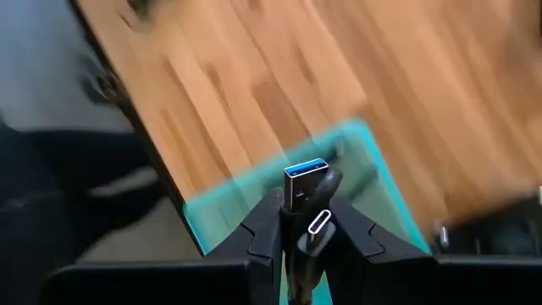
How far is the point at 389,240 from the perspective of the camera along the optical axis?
6.5 cm

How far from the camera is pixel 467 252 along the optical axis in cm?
31.9

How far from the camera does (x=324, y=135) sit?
0.38 metres

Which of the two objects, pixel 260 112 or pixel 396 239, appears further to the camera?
pixel 260 112

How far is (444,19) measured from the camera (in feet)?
1.07

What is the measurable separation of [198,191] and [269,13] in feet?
0.94

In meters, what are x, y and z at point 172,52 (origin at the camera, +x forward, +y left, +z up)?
(0.427, 0.163, 0.159)

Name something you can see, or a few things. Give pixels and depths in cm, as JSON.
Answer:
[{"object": "green tray", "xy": [364, 157], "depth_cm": 36.6}, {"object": "small USB-C plug", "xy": [320, 222], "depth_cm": 8.1}, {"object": "blue-tongued USB-A plug", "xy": [306, 180], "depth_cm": 8.4}]

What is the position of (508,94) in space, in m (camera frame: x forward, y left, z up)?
(0.318, -0.272, 0.069)

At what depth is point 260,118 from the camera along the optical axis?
1.313 feet

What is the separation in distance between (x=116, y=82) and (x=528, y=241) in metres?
0.59

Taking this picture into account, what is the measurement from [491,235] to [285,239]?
34.0 cm

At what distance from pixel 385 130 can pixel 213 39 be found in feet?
0.92

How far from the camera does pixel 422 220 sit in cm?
35.7

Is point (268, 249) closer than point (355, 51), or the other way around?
point (268, 249)

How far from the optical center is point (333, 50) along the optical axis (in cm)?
36.4

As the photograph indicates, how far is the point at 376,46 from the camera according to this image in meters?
0.35

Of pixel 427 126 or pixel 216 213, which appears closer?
pixel 427 126
